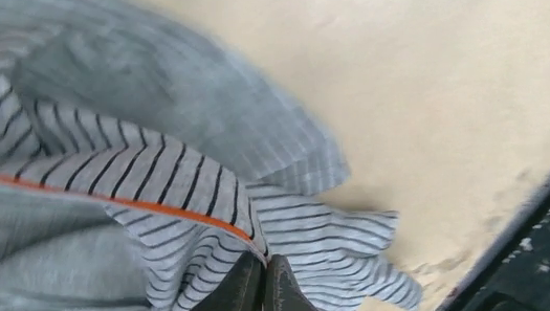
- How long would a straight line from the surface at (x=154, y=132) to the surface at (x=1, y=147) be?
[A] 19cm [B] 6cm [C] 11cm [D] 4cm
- [B]
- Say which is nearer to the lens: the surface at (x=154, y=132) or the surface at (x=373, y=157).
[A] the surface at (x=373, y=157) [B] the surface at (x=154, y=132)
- [B]
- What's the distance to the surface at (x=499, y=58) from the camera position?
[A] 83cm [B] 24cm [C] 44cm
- [B]
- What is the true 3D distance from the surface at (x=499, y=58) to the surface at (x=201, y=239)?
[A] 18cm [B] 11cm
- [A]
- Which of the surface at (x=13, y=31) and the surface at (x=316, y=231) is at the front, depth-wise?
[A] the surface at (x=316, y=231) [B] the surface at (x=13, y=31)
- [B]
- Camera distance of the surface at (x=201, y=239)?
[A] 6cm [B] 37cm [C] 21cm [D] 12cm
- [C]
